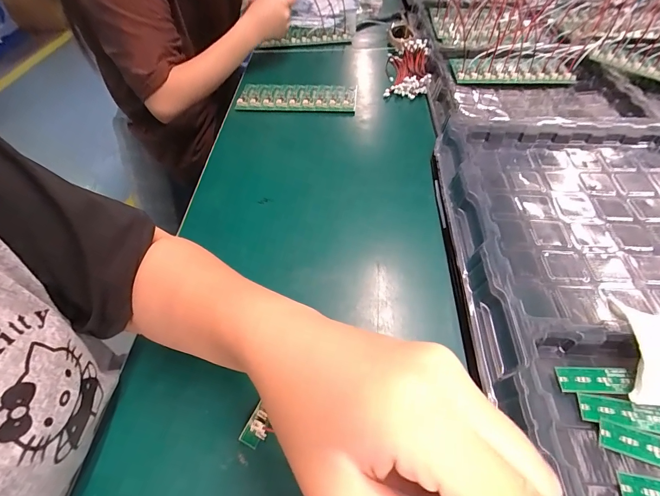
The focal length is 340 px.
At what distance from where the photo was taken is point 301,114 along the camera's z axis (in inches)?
21.57

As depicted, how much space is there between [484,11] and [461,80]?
221 mm

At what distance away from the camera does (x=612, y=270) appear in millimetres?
303

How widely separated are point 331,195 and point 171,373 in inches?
12.57

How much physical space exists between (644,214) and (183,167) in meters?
0.80

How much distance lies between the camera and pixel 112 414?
26.9 centimetres

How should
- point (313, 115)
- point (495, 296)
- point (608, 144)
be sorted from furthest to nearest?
point (313, 115) > point (608, 144) > point (495, 296)

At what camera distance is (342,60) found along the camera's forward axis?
2.173ft

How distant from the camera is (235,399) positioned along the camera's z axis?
10.52 inches

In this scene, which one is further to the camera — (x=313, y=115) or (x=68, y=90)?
(x=68, y=90)

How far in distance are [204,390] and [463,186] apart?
31.3 centimetres

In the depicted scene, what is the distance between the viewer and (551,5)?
24.59 inches

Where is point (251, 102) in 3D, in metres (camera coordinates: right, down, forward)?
(-0.129, -0.239, 0.554)

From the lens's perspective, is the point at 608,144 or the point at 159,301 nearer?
the point at 159,301

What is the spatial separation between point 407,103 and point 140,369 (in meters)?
0.53

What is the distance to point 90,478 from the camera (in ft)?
0.80

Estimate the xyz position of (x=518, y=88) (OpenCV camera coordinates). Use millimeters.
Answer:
(318, -270, 568)

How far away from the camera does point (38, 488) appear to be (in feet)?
0.62

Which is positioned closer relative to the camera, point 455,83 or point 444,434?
point 444,434

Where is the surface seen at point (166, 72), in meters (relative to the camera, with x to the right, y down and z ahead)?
(-0.283, -0.304, 0.582)

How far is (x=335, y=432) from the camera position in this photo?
0.10m

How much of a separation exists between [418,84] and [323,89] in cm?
15.7

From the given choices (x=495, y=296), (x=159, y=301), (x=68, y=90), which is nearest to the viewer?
(x=159, y=301)
